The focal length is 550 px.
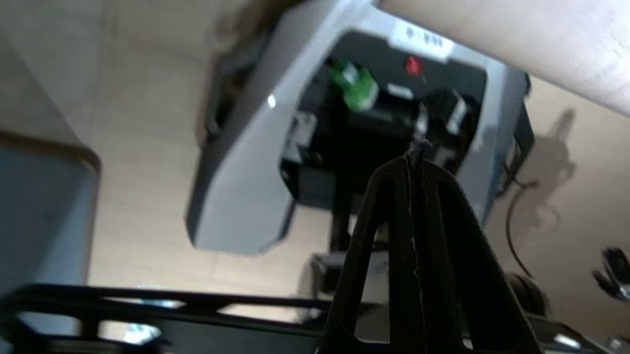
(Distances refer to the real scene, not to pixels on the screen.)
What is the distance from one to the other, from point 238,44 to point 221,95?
18.3 cm

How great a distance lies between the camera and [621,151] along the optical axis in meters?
1.242

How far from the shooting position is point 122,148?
1.247 metres

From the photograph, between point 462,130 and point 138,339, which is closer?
point 138,339

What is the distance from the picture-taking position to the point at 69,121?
3.986ft

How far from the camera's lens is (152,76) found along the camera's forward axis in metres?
1.156

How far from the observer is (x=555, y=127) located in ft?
3.969

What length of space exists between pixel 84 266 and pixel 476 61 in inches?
40.15

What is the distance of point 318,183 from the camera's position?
1047mm

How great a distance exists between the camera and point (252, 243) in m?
1.068

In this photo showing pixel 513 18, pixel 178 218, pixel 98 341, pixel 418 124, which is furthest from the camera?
pixel 178 218

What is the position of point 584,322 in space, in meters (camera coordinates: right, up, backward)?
(0.784, -0.424, -1.499)

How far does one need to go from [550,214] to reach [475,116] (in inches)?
20.56

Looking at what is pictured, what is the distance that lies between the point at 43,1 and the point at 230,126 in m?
0.450

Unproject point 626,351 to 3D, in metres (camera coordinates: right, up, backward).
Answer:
(0.291, -0.163, -0.476)

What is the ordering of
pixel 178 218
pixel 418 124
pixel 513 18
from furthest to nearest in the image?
pixel 178 218 > pixel 418 124 > pixel 513 18

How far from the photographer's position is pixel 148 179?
4.225 feet

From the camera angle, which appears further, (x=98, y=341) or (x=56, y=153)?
(x=56, y=153)

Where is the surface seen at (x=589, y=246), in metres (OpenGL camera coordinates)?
(0.729, -0.184, -1.375)

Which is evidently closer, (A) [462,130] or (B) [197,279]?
(A) [462,130]

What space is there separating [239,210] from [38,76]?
0.513 meters

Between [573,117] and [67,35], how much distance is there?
1079 mm

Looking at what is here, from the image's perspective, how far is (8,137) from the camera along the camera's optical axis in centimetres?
123.2
